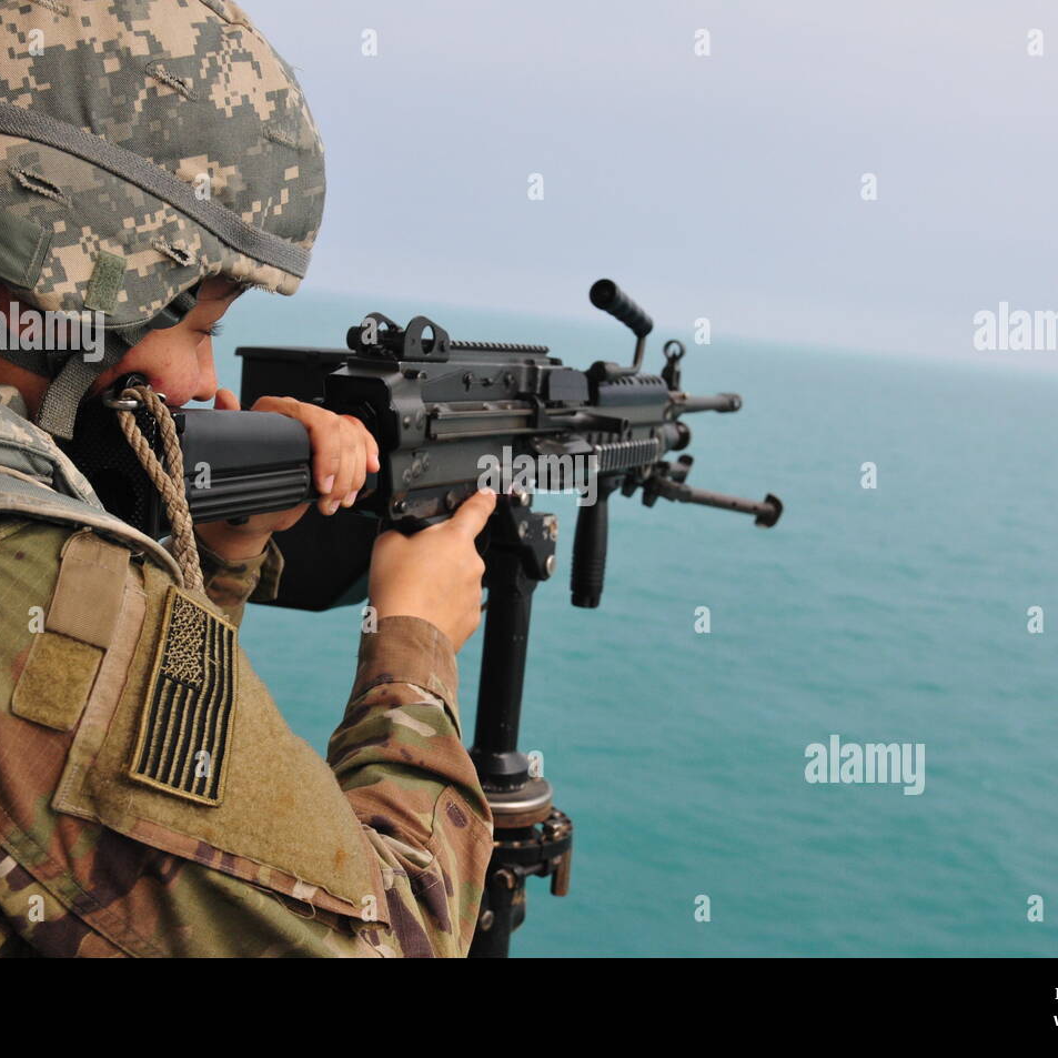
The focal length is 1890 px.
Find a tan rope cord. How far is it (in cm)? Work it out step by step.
Pixel: (165, 477)
Opposite edges: (138, 388), (199, 592)
Size in the image = √((199 - 138)² + (592 - 388)²) = 213 px
Real size ≈ 12.5 cm
Distance = focal length × real size / size in the image = 1890 × 12.5 / 213 = 110.9 cm
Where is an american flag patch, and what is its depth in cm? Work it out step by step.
Pixel: (187, 705)
Opposite edges: (181, 794), (199, 604)
Size in the image = √((199 - 181)² + (794 - 604)²) = 191 px
Real size ≈ 9.3 cm
Distance = focal length × real size / size in the image = 1890 × 9.3 / 191 = 92.0 cm
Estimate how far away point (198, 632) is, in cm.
93.5
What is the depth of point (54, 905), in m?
0.904
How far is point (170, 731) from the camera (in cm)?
90.9
